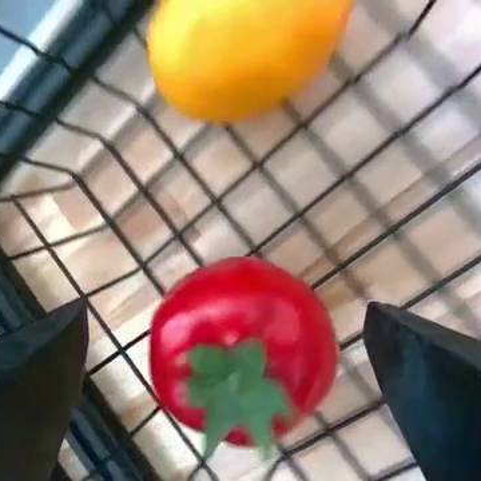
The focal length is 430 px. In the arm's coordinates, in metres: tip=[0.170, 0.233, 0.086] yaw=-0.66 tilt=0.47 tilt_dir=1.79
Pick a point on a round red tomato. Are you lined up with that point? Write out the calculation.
Round red tomato: pixel (245, 350)
Going straight down, the gripper lands at: (260, 296)
Error right in the image ≈ -0.004 m
Error up in the image ≈ -0.017 m
Image right, in the arm's axes = (cos(yaw), sin(yaw)) = (cos(-0.66), sin(-0.66)) = (0.790, -0.613)
Image up, in the arm's axes = (-sin(yaw), cos(yaw)) = (0.613, 0.790)
Move = error right × image right + error up × image up = -0.004 × (0.790, -0.613) + (-0.017) × (0.613, 0.790) = (-0.014, -0.011) m
New position = tip + move = (0.170, 0.233) + (-0.014, -0.011) = (0.156, 0.222) m
Length of the move = √((-0.014)² + (-0.011)²) = 0.018 m
Lined up (within 0.02 m)? 0.018 < 0.02, so yes
